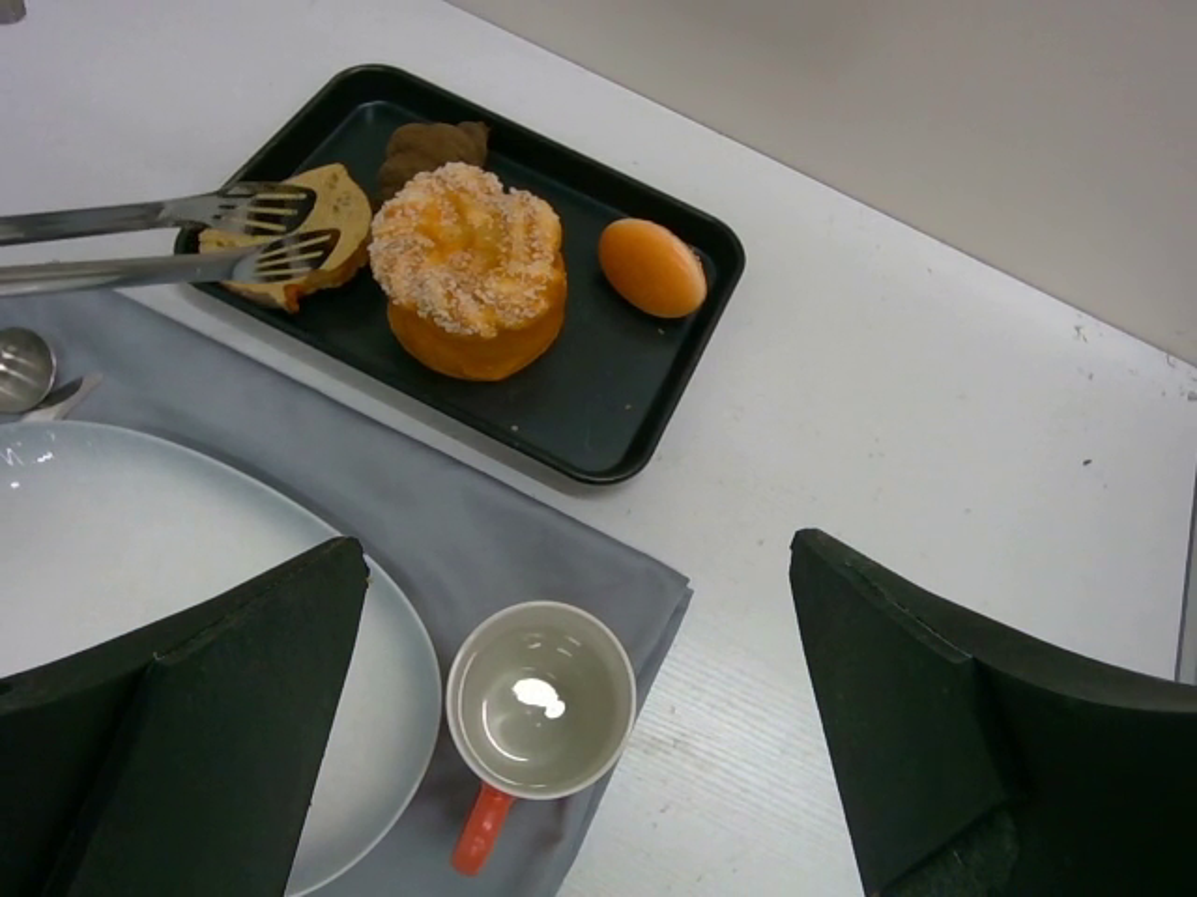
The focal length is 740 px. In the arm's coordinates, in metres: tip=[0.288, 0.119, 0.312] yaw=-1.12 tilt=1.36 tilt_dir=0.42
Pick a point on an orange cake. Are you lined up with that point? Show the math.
Orange cake: at (468, 262)
Going straight down, the gripper lands at: (518, 715)
Error right in the picture ~ -0.042 m
Error up in the picture ~ 0.257 m
Picture right, in the arm's axes = (cos(yaw), sin(yaw)) = (cos(-1.12), sin(-1.12)) = (0.436, -0.900)
Picture up, in the arm's axes = (-sin(yaw), cos(yaw)) = (0.900, 0.436)
Move = error right * picture right + error up * picture up = -0.042 * (0.436, -0.900) + 0.257 * (0.900, 0.436) = (0.213, 0.150) m
Target = tip + move = (0.288, 0.119) + (0.213, 0.150) = (0.501, 0.269) m
Length of the move = sqrt(0.213**2 + 0.150**2) = 0.261 m
Lined up (within 0.02 m)? 0.261 >= 0.02, so no
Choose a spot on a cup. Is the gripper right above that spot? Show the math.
Cup: at (543, 701)
Going straight down, the gripper lands at: (518, 715)
Error right in the picture ~ 0.012 m
Error up in the picture ~ 0.007 m
Picture right, in the arm's axes = (cos(yaw), sin(yaw)) = (cos(-1.12), sin(-1.12)) = (0.436, -0.900)
Picture up, in the arm's axes = (-sin(yaw), cos(yaw)) = (0.900, 0.436)
Move = error right * picture right + error up * picture up = 0.012 * (0.436, -0.900) + 0.007 * (0.900, 0.436) = (0.012, -0.008) m
Target = tip + move = (0.288, 0.119) + (0.012, -0.008) = (0.300, 0.111) m
Length of the move = sqrt(0.012**2 + (-0.008)**2) = 0.014 m
Lined up (within 0.02 m)? 0.014 < 0.02, so yes
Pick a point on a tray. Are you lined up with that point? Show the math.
Tray: at (599, 384)
Going straight down, the gripper lands at: (518, 715)
Error right in the picture ~ 0.047 m
Error up in the picture ~ 0.223 m
Picture right, in the arm's axes = (cos(yaw), sin(yaw)) = (cos(-1.12), sin(-1.12)) = (0.436, -0.900)
Picture up, in the arm's axes = (-sin(yaw), cos(yaw)) = (0.900, 0.436)
Move = error right * picture right + error up * picture up = 0.047 * (0.436, -0.900) + 0.223 * (0.900, 0.436) = (0.221, 0.055) m
Target = tip + move = (0.288, 0.119) + (0.221, 0.055) = (0.509, 0.174) m
Length of the move = sqrt(0.221**2 + 0.055**2) = 0.228 m
Lined up (within 0.02 m)? 0.228 >= 0.02, so no
